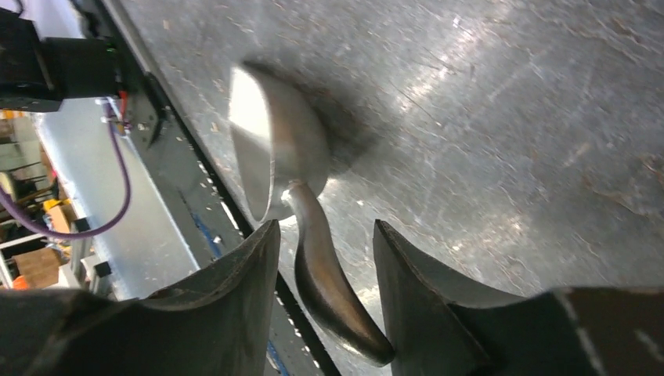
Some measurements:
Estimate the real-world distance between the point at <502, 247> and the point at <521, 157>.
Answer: 4.7cm
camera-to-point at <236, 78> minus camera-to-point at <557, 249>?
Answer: 10.2cm
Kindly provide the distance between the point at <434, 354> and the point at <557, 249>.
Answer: 12.3cm
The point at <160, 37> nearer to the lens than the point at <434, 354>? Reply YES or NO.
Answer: NO
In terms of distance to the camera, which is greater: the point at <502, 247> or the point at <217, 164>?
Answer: the point at <217, 164>
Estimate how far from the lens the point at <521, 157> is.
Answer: 15.4cm
